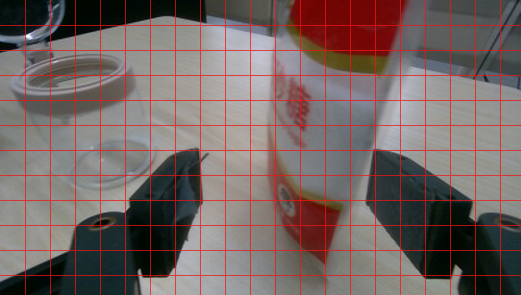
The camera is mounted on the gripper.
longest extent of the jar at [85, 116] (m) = 0.113
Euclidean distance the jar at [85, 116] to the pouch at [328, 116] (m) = 0.168
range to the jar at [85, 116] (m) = 0.187
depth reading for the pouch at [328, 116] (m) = 0.116
